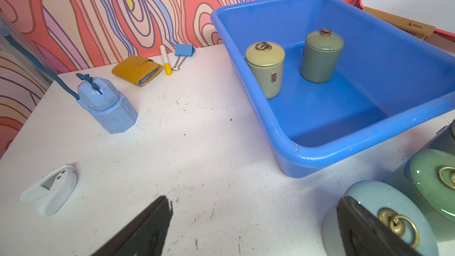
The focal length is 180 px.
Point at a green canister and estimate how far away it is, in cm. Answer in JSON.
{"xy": [323, 46], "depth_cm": 36.3}
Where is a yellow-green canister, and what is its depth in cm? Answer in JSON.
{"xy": [265, 54], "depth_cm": 33.4}
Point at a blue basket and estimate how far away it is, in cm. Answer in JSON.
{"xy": [397, 83], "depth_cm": 33.4}
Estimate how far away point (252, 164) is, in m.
0.30
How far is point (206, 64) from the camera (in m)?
0.49
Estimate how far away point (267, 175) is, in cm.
28.5
